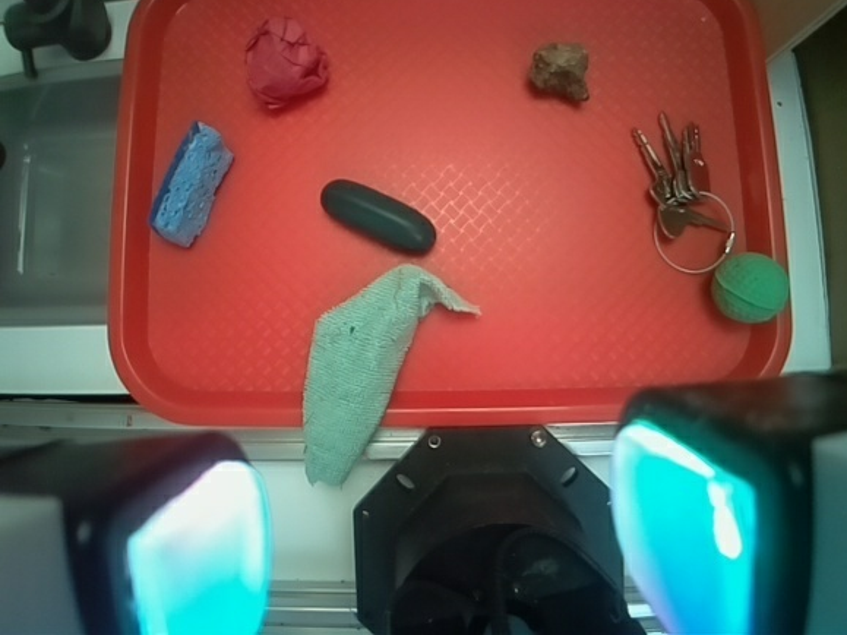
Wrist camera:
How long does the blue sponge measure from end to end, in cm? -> It measures roughly 6.9 cm.
